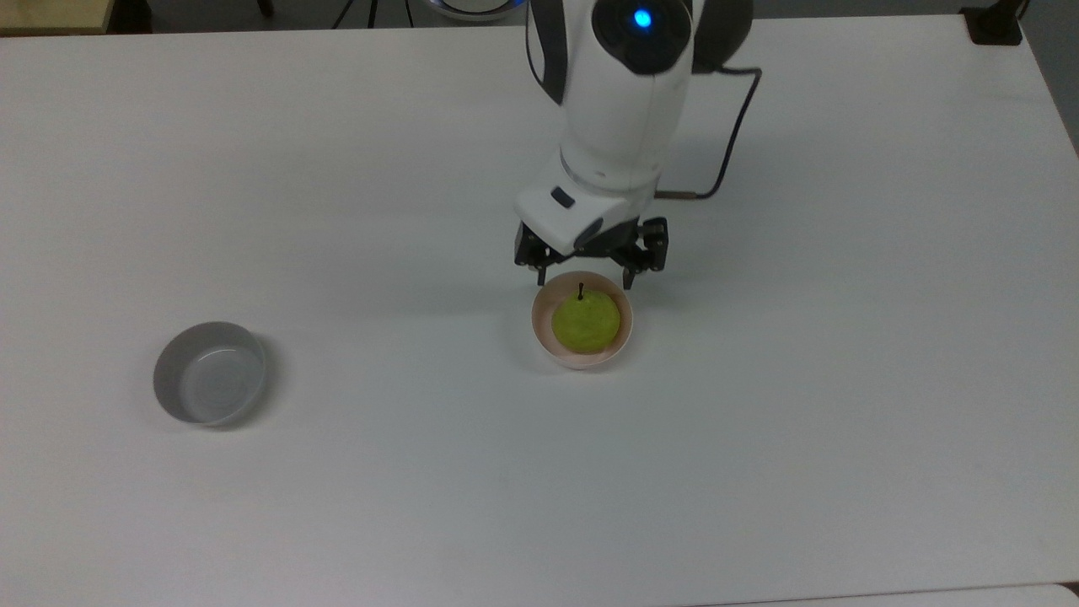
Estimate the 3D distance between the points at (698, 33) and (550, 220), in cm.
18.5
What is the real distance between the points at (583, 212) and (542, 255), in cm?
16.5
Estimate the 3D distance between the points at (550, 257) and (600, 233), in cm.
9.2
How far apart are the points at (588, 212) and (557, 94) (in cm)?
9.5
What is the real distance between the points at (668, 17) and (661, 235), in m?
0.250
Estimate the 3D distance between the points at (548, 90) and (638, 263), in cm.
23.2
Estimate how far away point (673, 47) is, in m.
0.502
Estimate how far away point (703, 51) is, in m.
0.599
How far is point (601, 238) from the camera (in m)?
0.671
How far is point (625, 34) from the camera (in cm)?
49.9
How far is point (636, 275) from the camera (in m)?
0.787
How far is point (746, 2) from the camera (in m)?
0.590
